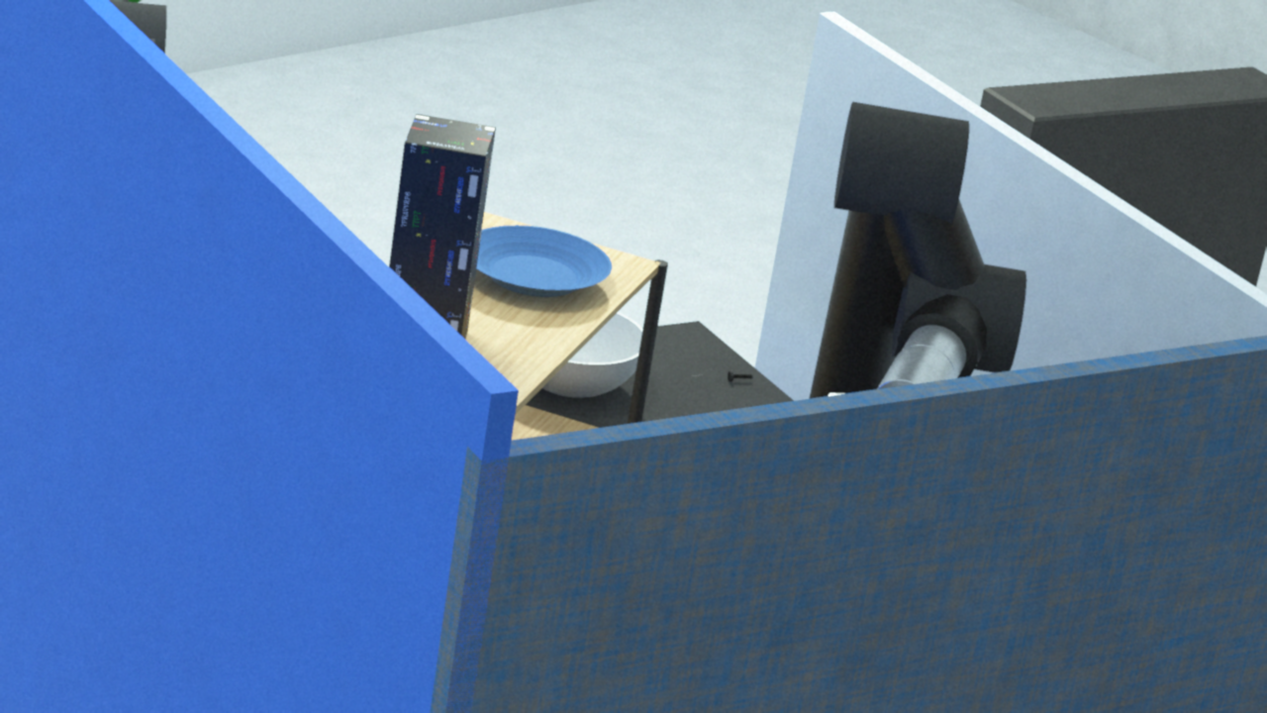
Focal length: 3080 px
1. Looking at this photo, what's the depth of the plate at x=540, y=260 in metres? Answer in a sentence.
The depth at the plate at x=540, y=260 is 3.09 m.
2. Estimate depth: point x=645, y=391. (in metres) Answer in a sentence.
Looking through the camera, point x=645, y=391 is about 3.20 m away.
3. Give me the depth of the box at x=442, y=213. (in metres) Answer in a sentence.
The camera sees the box at x=442, y=213 at a depth of 2.79 m.
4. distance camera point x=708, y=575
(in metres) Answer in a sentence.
In camera coordinates, point x=708, y=575 has a depth of 2.12 m.
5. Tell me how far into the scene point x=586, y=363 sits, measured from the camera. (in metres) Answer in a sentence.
Point x=586, y=363 is at a depth of 3.24 m.
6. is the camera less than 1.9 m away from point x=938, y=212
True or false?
false
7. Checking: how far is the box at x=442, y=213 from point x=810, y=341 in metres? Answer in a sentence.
The box at x=442, y=213 and point x=810, y=341 sit about 0.82 m from each other.
